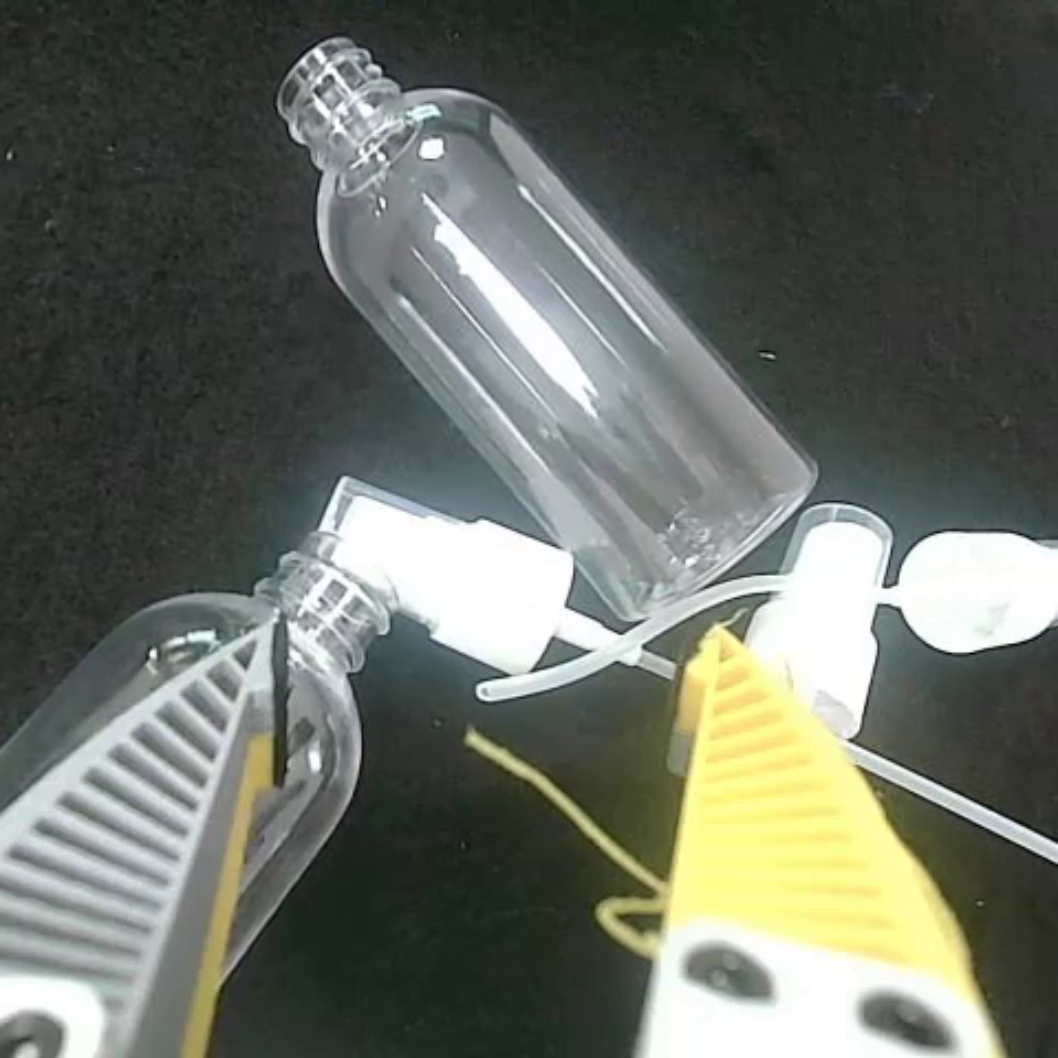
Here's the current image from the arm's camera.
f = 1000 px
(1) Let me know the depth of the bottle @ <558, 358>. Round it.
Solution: The depth is 17 cm.
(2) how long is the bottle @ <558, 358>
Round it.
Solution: Roughly 11 cm at its longest.
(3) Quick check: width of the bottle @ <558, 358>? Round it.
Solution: Somewhere near 4 cm.
